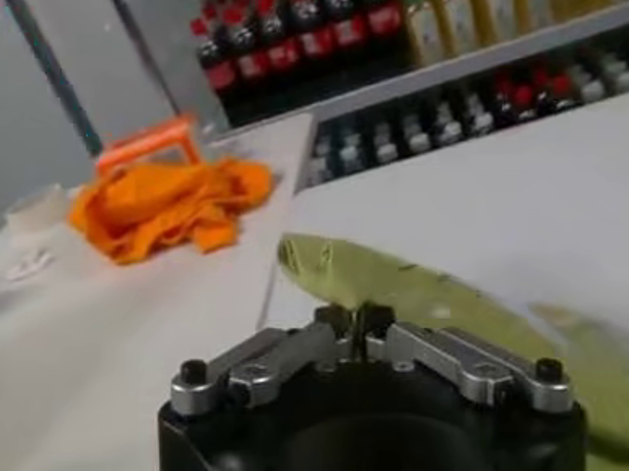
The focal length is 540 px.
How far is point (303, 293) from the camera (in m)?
0.47
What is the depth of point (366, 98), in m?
1.09
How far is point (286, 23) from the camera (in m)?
1.06
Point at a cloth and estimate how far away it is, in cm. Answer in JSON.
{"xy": [155, 205], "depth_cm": 66.1}
